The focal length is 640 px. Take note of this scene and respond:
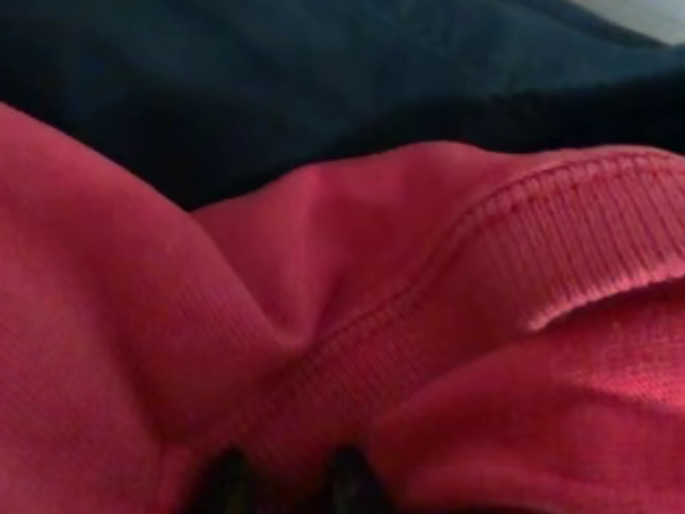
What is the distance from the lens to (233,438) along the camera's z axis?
101mm

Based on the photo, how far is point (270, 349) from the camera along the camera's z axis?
101mm

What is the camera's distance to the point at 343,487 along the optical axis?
0.08 m

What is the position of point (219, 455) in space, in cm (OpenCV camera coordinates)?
(-1.9, 3.1, 10.0)

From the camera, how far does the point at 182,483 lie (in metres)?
0.10

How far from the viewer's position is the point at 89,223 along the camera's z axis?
0.341 feet

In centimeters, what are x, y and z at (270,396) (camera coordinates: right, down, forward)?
(-1.2, 2.2, 10.2)

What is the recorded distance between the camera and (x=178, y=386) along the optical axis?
0.10 meters

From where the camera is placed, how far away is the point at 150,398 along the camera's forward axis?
4.00 inches

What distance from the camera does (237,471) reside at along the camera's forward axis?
0.09 metres

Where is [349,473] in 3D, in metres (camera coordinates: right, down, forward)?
(0.001, 0.028, 0.084)

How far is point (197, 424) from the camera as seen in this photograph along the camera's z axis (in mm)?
102
